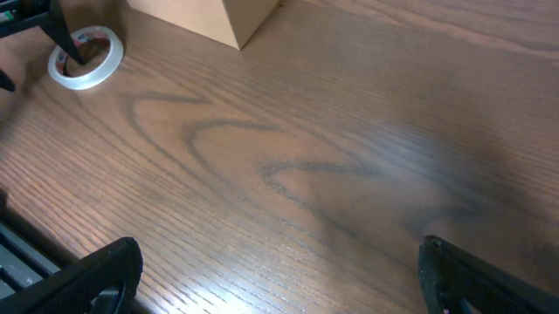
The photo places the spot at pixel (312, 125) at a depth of 0.29 m.
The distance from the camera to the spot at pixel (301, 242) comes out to 0.25 m.
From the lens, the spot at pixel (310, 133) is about 0.29 m away.
